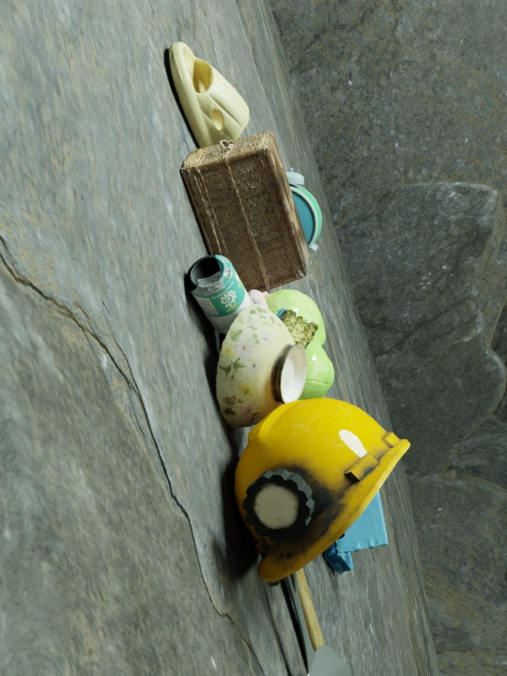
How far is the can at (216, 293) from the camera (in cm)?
98.0
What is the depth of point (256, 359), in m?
0.959
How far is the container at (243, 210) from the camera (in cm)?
112.0
